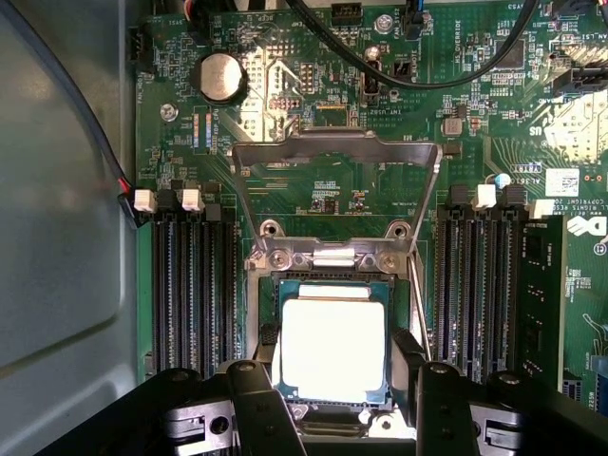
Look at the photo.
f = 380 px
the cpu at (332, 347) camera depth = 15 centimeters
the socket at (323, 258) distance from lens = 16 centimeters
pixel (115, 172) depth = 16 centimeters
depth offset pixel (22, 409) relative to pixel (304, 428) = -5 centimeters
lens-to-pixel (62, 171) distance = 13 centimeters
